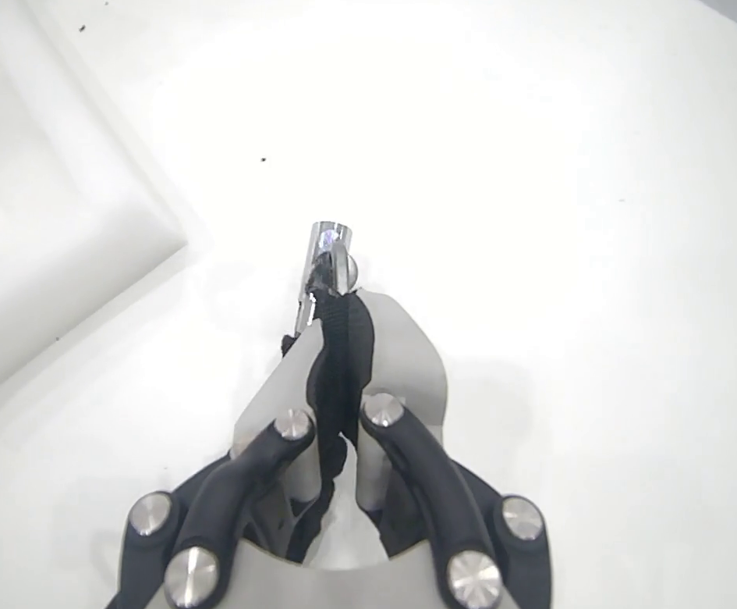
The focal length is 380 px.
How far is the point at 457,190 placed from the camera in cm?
20.8

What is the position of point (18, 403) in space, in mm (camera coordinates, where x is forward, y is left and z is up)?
(169, 181, -50)

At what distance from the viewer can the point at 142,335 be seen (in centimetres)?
18.1

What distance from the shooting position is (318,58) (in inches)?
8.75

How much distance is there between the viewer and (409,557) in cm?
6.0

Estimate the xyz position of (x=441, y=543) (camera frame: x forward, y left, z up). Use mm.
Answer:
(61, -12, -40)

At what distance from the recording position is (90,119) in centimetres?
16.7

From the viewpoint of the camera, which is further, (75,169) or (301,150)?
(301,150)

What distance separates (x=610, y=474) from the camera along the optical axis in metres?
0.183

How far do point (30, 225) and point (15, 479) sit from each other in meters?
0.130

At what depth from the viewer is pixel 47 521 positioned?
159 mm

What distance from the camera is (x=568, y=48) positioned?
0.233m

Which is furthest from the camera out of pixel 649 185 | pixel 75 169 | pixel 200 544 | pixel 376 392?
pixel 649 185

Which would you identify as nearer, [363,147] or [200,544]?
[200,544]

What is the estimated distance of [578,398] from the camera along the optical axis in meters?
0.189

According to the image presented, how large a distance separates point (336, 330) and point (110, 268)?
12.6cm

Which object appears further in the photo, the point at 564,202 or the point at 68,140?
the point at 564,202

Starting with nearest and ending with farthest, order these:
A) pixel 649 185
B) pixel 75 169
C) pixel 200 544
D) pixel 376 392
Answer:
pixel 200 544
pixel 376 392
pixel 75 169
pixel 649 185

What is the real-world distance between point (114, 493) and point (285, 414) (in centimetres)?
14.7

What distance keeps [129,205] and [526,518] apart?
0.175 meters

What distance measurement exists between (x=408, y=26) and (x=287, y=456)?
0.255 metres

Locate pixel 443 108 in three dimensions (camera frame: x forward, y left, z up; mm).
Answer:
(219, -43, 111)

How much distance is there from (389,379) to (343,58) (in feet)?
0.687
